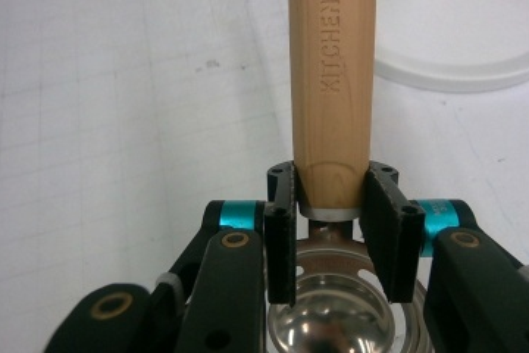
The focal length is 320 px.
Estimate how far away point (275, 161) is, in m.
0.182
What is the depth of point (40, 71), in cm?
20.9
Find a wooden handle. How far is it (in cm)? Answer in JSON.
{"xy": [332, 24], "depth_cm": 8.7}
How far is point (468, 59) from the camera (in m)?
0.188
